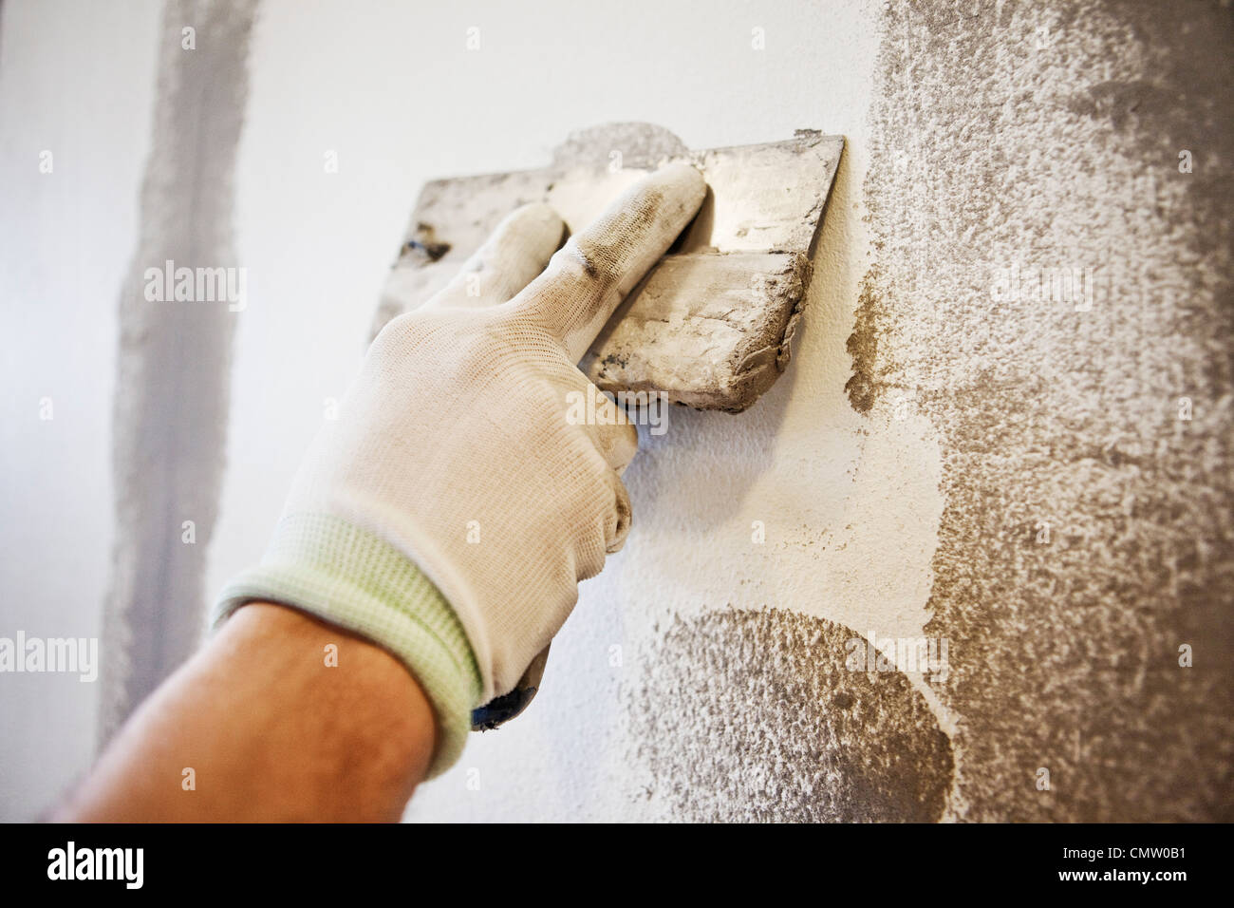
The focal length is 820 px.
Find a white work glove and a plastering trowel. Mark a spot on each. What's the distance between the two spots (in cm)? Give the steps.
White work glove: at (476, 461), depth ≈ 29.7 cm
Plastering trowel: at (683, 296), depth ≈ 34.3 cm
Gap in the image plane ≈ 10.4 cm
Depth gap = 34.3 - 29.7 = 4.6 cm
Distance = √(gap in the image plane² + depth gap²) = √(10.4² + 4.6²) = 11.4 cm
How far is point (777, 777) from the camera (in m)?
0.341
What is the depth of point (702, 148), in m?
0.383
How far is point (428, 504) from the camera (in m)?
0.284
